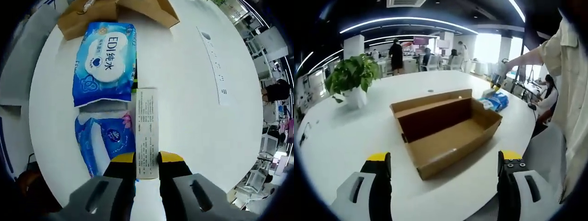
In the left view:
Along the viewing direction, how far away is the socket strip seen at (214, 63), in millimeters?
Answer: About 224 mm.
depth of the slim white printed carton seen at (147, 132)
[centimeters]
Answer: About 11 cm.
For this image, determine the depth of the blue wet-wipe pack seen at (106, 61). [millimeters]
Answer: About 141 mm.
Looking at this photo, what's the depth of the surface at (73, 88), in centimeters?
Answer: About 13 cm.
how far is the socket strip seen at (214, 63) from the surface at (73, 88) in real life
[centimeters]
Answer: About 35 cm.
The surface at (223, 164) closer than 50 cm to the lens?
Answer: Yes.
